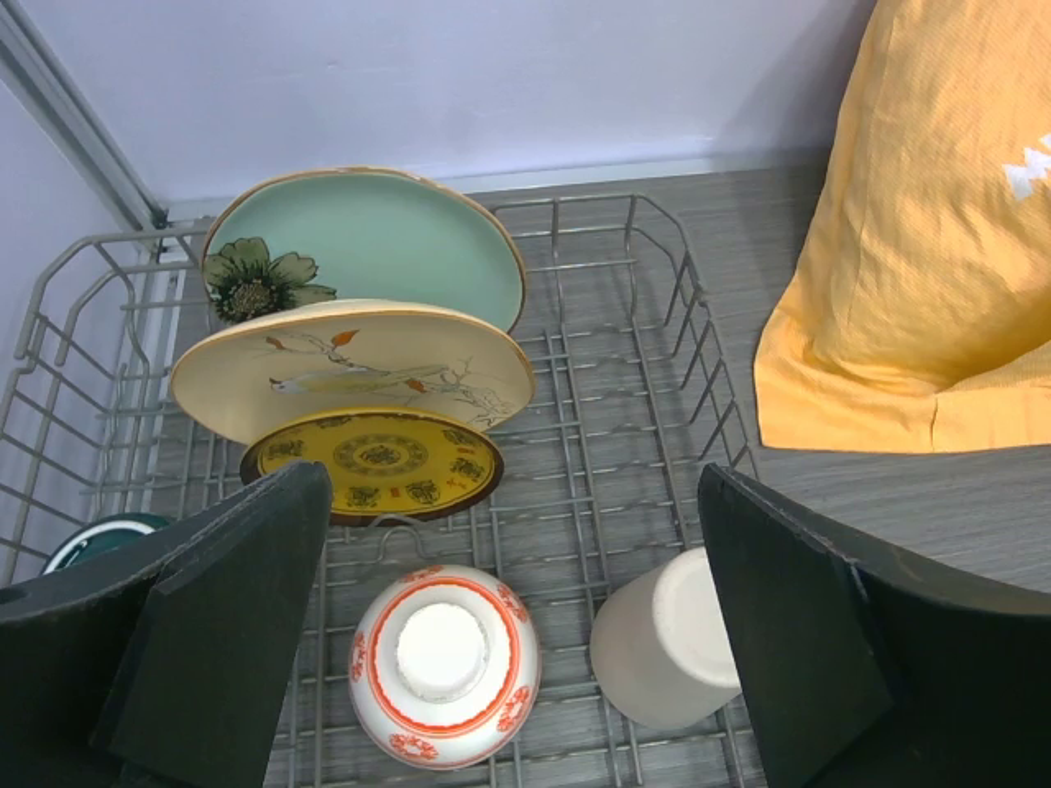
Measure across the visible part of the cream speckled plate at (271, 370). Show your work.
Real size ≈ 18.0 cm
Opposite edges: (172, 378), (526, 358)
Apparent size = √((526 - 172)² + (378 - 358)²) = 355 px
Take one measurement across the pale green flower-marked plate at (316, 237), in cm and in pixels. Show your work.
Real size ≈ 17.5 cm
Opposite edges: (206, 243), (516, 250)
Apparent size = √((516 - 206)² + (250 - 243)²) = 310 px
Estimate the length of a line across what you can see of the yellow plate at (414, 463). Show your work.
Real size ≈ 14.7 cm
Opposite edges: (242, 467), (501, 467)
Apparent size = 501 - 242 = 259 px
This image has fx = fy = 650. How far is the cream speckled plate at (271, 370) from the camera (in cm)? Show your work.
Distance from the camera = focal length × real size / apparent size = 650 × 18.0 / 355 = 33.0 cm
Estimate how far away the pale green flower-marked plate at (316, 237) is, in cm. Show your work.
Distance from the camera = focal length × real size / apparent size = 650 × 17.5 / 310 = 36.7 cm
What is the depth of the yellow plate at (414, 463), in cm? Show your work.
Distance from the camera = focal length × real size / apparent size = 650 × 14.7 / 259 = 36.9 cm
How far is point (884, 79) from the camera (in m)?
0.452
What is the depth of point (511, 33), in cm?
50.2
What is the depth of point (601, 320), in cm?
52.1
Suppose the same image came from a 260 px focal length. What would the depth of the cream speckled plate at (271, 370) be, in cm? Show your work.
Distance from the camera = focal length × real size / apparent size = 260 × 18.0 / 355 = 13.2 cm
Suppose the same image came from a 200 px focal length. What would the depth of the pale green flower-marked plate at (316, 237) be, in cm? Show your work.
Distance from the camera = focal length × real size / apparent size = 200 × 17.5 / 310 = 11.3 cm
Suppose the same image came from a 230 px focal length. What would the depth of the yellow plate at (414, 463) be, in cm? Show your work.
Distance from the camera = focal length × real size / apparent size = 230 × 14.7 / 259 = 13.1 cm
